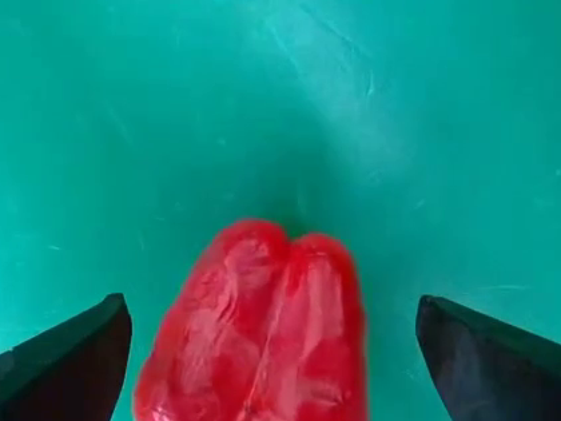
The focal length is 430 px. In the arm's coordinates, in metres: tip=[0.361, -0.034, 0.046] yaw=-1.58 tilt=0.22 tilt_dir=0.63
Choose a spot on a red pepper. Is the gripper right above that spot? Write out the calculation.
Red pepper: pixel (258, 356)
Going straight down, the gripper lands at: (277, 310)
Offset right in the image ≈ -0.005 m
Offset up in the image ≈ -0.010 m
Image right, in the arm's axes = (cos(yaw), sin(yaw)) = (cos(-1.58), sin(-1.58)) = (-0.009, -1.000)
Image up, in the arm's axes = (-sin(yaw), cos(yaw)) = (1.000, -0.009)
Move = offset right · image right + offset up · image up = -0.005 · (-0.009, -1.000) + (-0.010) · (1.000, -0.009) = (-0.010, 0.005) m
New position = tip + move = (0.361, -0.034) + (-0.010, 0.005) = (0.351, -0.029) m
Distance to move = √((-0.010)² + 0.005²) = 0.011 m
Lined up (within 0.02 m)? 0.011 < 0.02, so yes
